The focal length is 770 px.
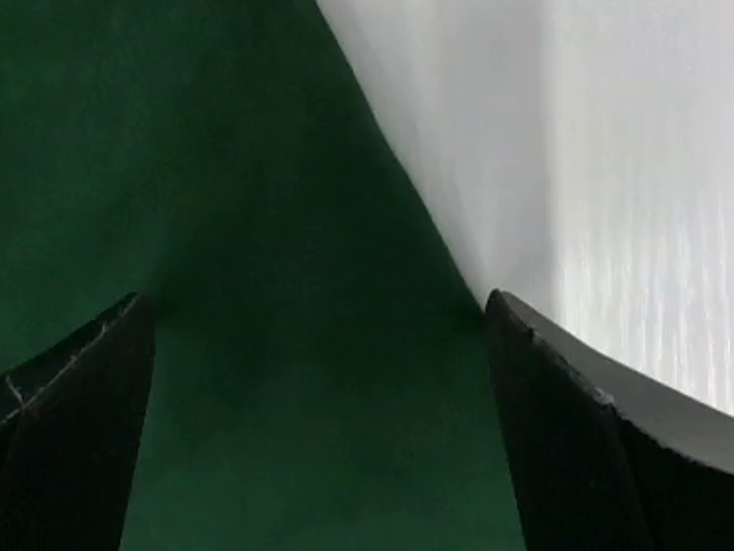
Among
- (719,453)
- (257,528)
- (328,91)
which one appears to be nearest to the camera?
(719,453)

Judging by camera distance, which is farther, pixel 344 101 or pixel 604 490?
pixel 344 101

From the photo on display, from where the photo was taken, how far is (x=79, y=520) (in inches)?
4.12

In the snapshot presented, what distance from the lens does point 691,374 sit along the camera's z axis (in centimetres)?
16.0

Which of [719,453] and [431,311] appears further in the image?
[431,311]

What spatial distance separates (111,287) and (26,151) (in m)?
0.031

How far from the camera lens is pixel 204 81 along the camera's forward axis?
0.139 m

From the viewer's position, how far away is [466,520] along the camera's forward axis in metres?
0.166

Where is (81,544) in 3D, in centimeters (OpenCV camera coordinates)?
(-3.9, 3.6, 10.6)

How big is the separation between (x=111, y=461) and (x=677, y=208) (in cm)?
11.2

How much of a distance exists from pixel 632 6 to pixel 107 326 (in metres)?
0.109

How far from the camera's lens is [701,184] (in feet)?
0.492

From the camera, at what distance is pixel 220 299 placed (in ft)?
0.496

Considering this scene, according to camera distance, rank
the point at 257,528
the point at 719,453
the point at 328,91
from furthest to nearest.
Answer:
the point at 257,528, the point at 328,91, the point at 719,453

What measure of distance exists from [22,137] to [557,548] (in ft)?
0.375

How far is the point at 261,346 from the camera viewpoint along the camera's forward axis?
154 mm

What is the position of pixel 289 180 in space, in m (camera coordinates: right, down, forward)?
(-0.015, -0.018, 0.145)

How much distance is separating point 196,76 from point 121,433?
64 mm

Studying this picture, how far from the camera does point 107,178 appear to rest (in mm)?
143

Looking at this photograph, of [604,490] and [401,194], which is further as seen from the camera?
[401,194]

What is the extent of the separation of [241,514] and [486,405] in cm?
5.6

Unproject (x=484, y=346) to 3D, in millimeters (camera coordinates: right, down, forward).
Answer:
(23, 14, 156)

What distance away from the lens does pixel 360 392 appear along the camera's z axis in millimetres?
158
